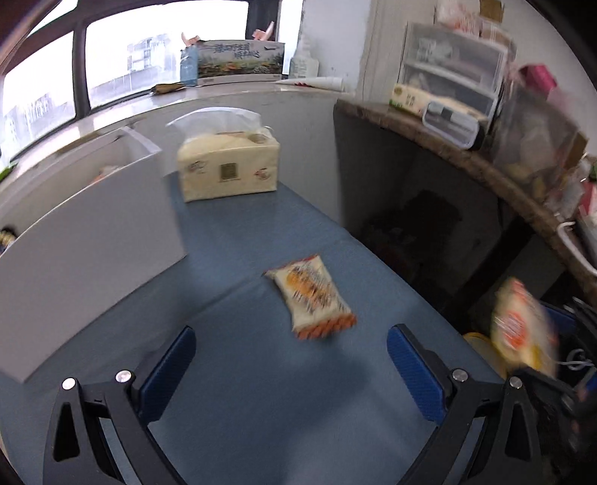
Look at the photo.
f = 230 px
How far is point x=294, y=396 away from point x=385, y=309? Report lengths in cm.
12.0 cm
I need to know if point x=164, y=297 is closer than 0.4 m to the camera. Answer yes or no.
yes
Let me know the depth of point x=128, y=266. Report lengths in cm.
17.2 cm
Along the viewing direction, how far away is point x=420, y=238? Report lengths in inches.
45.3 in
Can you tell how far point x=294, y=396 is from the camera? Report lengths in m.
0.144 m
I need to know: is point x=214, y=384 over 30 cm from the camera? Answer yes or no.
no
